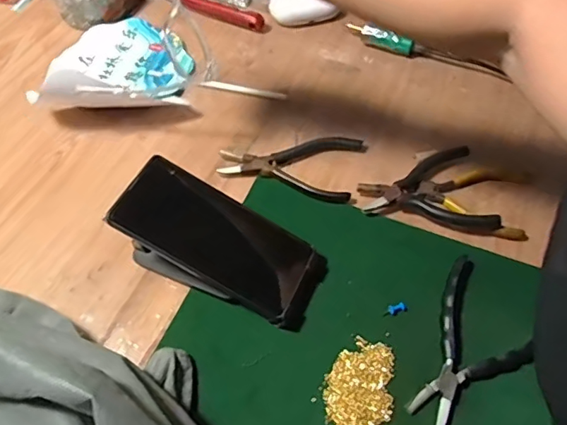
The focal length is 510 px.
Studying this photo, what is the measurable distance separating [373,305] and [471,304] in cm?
8.9

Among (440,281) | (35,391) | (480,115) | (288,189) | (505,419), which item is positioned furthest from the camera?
(480,115)

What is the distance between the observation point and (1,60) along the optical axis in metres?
0.608

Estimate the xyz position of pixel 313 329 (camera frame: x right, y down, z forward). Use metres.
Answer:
(0.026, 0.099, 0.430)

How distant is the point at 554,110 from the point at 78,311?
1.281ft

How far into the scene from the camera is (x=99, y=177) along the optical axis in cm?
51.8

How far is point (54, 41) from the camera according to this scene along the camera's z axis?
63.8 centimetres

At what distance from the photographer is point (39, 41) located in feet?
2.073

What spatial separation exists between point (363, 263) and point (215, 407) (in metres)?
0.177

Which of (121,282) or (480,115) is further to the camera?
(480,115)

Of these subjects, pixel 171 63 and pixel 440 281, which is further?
pixel 171 63

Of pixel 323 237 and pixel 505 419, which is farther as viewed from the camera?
pixel 323 237

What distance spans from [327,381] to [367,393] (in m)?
0.032

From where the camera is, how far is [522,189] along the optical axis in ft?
1.661

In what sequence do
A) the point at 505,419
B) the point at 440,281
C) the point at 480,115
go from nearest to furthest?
1. the point at 505,419
2. the point at 440,281
3. the point at 480,115

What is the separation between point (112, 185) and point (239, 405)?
253 millimetres

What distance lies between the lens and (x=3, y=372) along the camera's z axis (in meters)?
0.299

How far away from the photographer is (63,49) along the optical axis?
0.634 meters

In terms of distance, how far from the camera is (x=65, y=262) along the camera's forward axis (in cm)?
46.8

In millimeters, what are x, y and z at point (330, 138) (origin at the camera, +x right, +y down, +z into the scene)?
(50, -80, 541)

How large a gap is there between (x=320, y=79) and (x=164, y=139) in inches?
7.91

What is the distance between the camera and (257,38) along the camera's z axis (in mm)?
650

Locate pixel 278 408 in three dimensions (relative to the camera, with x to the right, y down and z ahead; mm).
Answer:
(-4, 150, 388)
